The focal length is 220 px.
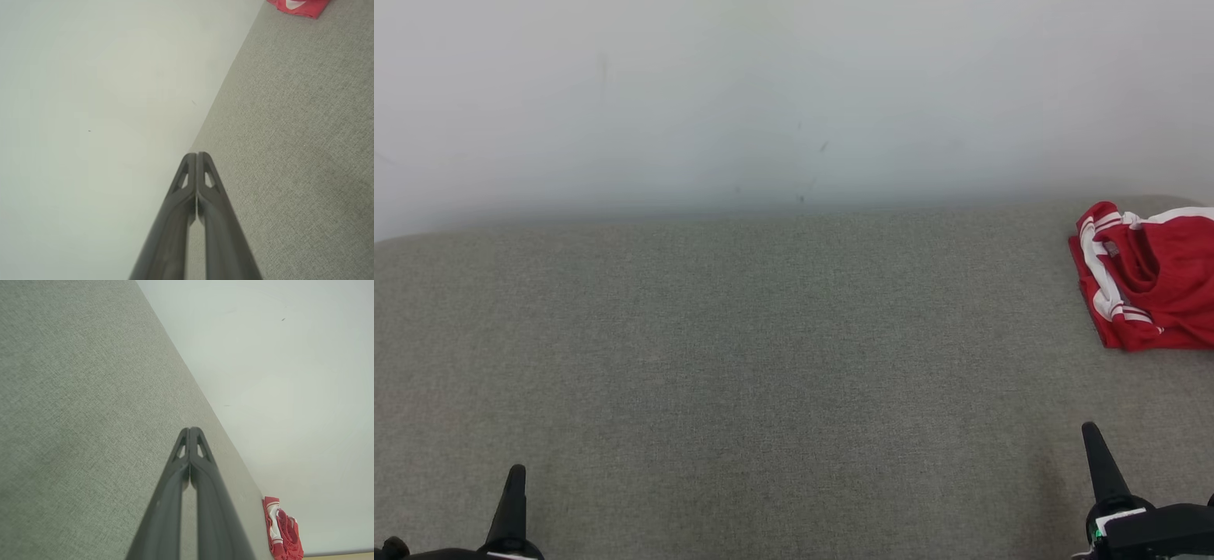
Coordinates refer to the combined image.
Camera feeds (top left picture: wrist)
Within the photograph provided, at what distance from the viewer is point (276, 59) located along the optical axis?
0.296 m

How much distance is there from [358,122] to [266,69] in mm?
186

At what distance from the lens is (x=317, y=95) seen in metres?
0.201

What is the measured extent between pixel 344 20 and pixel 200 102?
16.63 inches

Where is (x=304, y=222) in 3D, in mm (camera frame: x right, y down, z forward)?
(94, 66, 169)

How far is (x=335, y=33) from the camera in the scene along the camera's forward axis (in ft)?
0.677

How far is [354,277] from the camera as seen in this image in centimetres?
12.3

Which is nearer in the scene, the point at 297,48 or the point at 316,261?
the point at 316,261

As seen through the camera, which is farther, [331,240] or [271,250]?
[271,250]

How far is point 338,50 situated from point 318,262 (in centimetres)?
18.1

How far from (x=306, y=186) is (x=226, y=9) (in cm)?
48.7

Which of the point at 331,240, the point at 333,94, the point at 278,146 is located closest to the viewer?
the point at 331,240

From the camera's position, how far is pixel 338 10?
0.213m

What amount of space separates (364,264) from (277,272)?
74 mm

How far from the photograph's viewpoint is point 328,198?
15.6 cm

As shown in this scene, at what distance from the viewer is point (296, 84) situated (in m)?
0.237

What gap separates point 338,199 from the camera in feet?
0.489

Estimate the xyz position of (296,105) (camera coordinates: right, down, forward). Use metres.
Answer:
(0.113, -0.036, 0.225)

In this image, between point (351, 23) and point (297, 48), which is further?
point (297, 48)

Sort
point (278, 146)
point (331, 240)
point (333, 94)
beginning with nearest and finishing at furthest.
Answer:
point (331, 240) < point (333, 94) < point (278, 146)

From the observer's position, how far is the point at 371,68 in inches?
6.22

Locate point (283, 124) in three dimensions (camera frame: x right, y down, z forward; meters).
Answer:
(0.104, -0.017, 0.235)

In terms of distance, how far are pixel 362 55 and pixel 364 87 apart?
31mm
